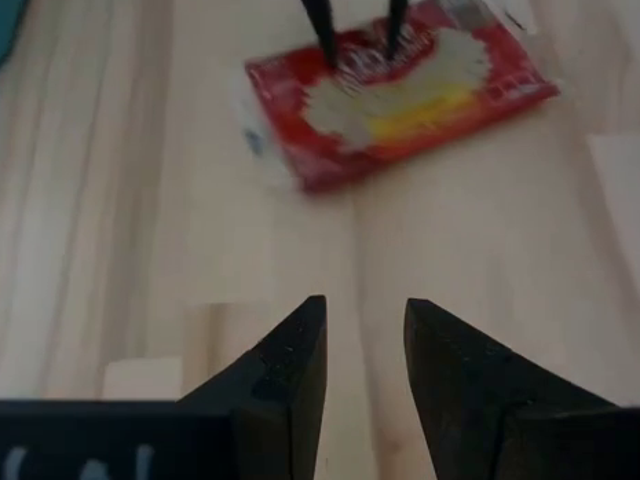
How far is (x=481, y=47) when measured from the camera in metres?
0.266

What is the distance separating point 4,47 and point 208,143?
0.577ft

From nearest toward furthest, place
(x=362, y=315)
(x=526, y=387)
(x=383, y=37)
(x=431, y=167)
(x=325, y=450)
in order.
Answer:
(x=526, y=387) → (x=325, y=450) → (x=362, y=315) → (x=431, y=167) → (x=383, y=37)

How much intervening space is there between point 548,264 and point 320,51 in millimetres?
182

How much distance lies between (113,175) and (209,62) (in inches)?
3.86

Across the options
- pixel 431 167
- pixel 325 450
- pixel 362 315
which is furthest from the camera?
pixel 431 167

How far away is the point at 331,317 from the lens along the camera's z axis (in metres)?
0.224

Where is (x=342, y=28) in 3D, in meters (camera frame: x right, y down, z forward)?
(0.015, -0.143, 0.299)

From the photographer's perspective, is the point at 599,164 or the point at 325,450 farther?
the point at 599,164

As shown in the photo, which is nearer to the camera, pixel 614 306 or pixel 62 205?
pixel 614 306

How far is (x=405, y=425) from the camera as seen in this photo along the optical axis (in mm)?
202

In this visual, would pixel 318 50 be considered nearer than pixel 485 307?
No

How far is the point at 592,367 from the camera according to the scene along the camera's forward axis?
0.202 m

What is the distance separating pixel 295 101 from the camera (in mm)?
265

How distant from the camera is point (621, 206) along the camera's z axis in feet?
0.759

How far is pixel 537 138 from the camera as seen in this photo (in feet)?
0.826

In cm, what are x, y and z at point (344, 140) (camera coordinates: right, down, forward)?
(1.4, -5.6, 25.1)

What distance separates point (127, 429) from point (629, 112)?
1.004 ft

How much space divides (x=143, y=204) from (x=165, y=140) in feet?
0.144

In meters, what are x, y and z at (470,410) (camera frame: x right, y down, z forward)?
(0.024, 0.027, 0.069)

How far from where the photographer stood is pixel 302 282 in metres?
0.233

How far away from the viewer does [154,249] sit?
24.8cm

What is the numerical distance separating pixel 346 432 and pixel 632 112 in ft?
0.789
